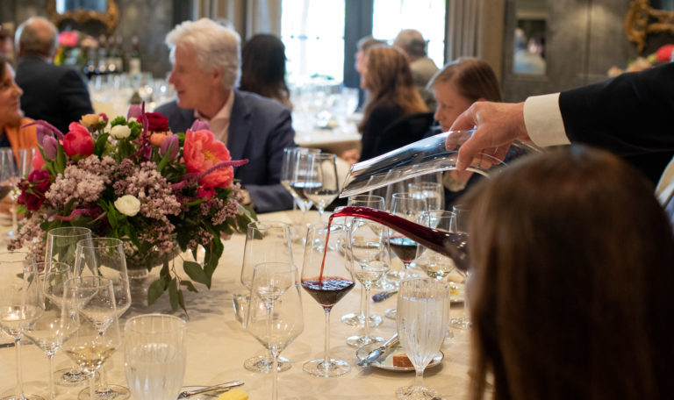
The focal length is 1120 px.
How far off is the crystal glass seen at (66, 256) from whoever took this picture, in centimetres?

about 167.4 centimetres

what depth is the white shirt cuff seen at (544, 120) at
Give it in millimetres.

about 1798 millimetres

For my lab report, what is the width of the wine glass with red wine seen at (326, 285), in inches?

about 3.0 inches

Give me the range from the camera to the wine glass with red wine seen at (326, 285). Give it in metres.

about 1.697 metres

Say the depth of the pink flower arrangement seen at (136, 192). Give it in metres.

about 1.805 metres

